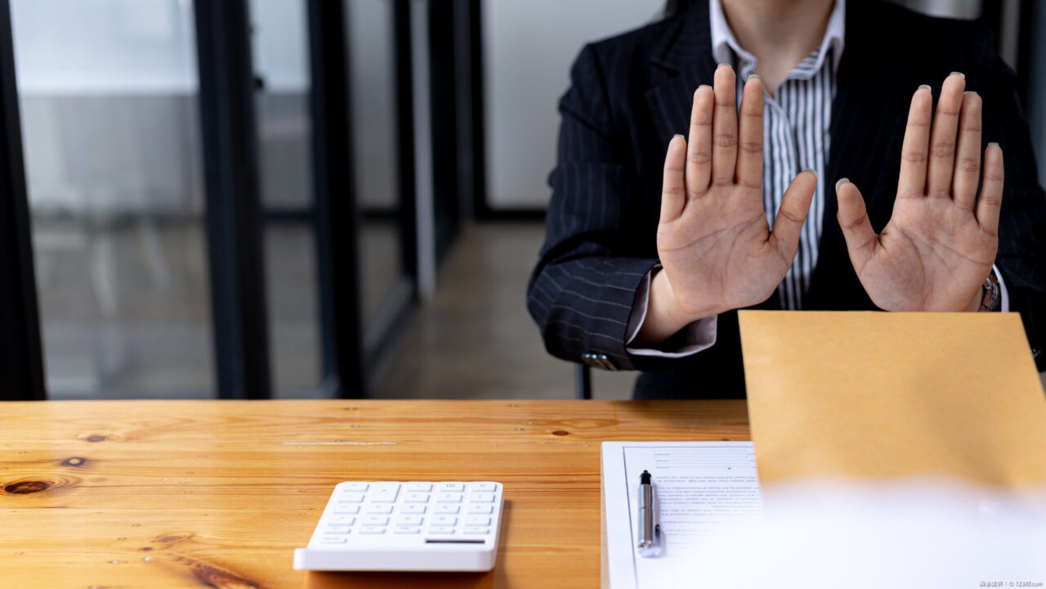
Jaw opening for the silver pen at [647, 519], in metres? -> 0.010 m
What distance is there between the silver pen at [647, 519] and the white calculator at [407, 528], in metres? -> 0.184 m
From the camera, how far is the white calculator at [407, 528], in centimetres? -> 111.2 cm
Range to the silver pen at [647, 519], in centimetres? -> 109.9 cm
